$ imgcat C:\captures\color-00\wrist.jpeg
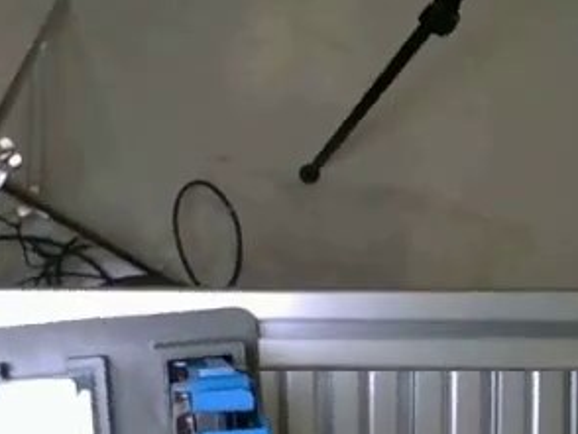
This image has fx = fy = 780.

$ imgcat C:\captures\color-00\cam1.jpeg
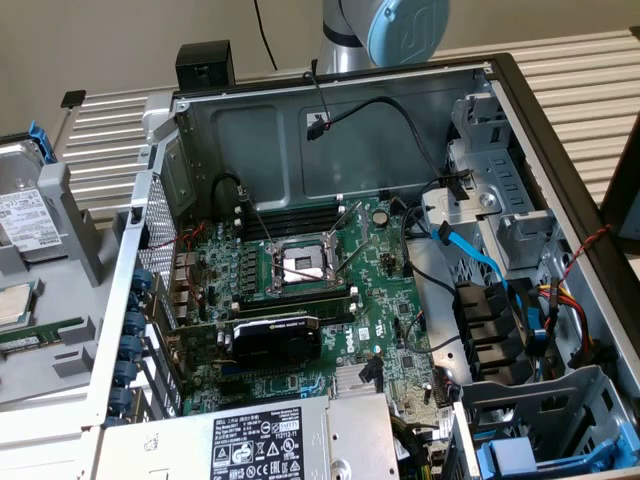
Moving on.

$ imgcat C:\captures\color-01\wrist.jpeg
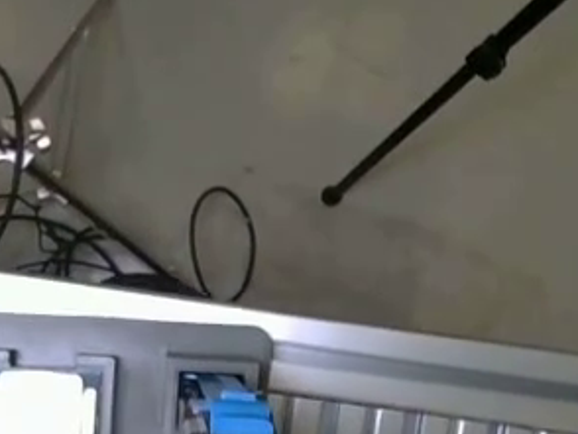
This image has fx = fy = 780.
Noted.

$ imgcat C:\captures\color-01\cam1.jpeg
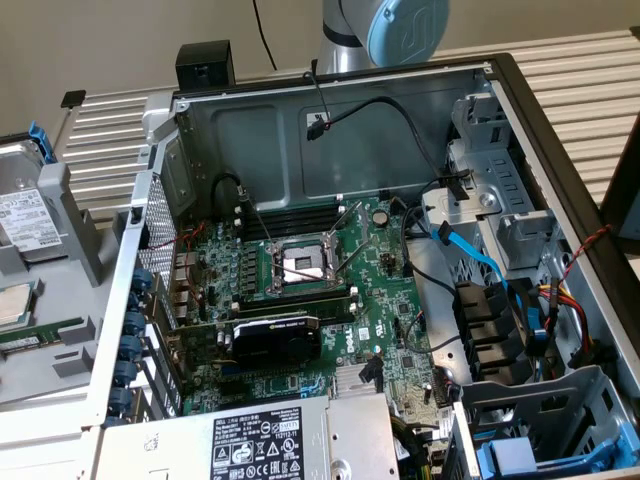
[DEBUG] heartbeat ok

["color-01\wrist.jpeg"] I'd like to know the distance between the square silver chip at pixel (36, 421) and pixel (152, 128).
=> About 3.0 ft.
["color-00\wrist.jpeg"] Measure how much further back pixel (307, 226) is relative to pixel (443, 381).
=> About 2.8 ft.
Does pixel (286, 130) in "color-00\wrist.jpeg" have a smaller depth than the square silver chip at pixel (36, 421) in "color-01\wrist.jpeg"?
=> No.
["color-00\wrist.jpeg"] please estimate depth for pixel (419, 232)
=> About 4.1 ft.
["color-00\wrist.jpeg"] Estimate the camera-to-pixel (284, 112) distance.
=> About 4.1 ft.
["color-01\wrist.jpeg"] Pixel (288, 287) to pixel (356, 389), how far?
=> About 2.8 ft.
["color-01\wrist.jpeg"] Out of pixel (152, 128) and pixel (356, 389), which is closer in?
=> Pixel (356, 389).
